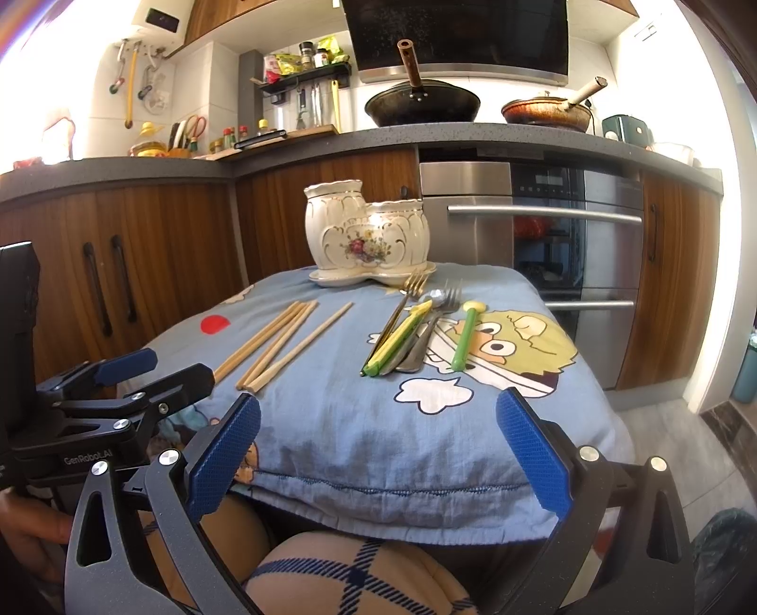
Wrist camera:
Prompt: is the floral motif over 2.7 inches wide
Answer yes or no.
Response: no

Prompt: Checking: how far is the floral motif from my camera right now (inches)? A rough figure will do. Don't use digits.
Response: fifteen inches

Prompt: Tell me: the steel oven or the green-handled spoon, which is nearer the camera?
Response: the green-handled spoon

